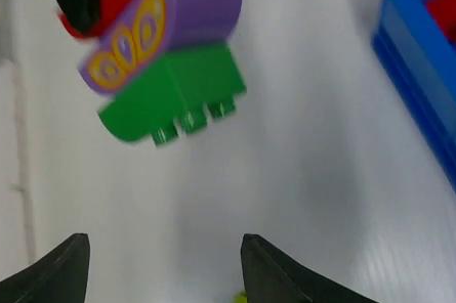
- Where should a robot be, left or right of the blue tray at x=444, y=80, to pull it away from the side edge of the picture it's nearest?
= left
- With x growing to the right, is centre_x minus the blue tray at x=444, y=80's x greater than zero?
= no
